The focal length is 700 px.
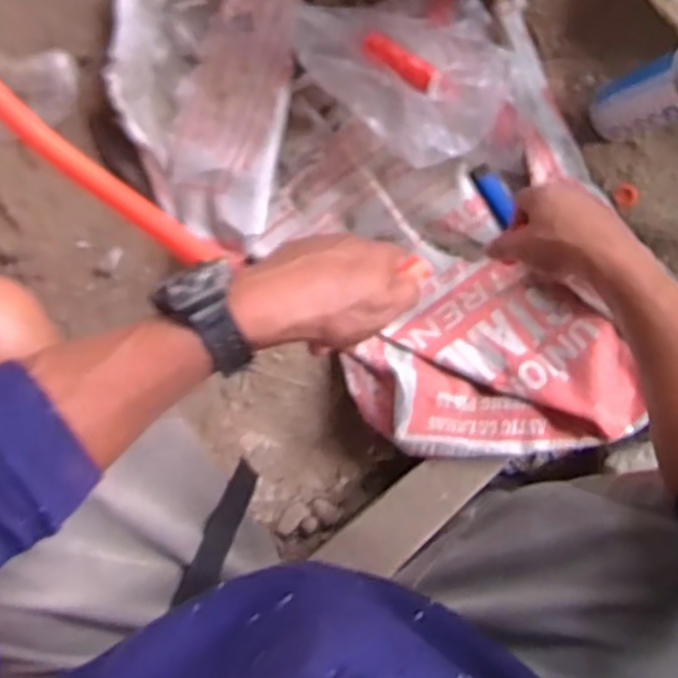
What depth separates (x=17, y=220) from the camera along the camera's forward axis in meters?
0.864

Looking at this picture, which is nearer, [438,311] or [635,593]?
[635,593]

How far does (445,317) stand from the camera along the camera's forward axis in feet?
2.744

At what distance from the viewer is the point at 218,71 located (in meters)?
0.820

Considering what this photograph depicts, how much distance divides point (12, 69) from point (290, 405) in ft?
1.676

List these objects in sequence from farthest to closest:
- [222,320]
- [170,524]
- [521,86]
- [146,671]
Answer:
[521,86] > [170,524] > [222,320] > [146,671]

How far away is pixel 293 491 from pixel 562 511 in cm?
42.7

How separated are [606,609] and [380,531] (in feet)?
1.245

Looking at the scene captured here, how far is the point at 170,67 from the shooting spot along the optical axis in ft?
2.716

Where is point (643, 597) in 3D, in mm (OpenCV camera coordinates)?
(197, 167, 446)

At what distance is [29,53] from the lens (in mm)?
836

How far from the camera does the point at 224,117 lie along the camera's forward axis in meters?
0.821

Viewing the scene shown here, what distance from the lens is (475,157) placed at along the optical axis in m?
0.815

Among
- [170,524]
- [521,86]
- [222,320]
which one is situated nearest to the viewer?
[222,320]

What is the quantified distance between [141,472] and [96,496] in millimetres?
38

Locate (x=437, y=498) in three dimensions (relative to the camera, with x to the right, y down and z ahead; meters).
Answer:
(0.113, 0.183, 0.799)

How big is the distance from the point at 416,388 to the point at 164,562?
37.1 cm

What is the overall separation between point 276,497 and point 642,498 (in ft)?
1.648

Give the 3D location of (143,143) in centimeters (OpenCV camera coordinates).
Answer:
(-23.0, -23.0, 83.9)

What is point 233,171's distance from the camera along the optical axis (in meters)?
0.809

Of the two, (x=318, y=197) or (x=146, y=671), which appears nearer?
(x=146, y=671)

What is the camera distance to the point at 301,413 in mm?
865

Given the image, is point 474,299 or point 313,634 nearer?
point 313,634
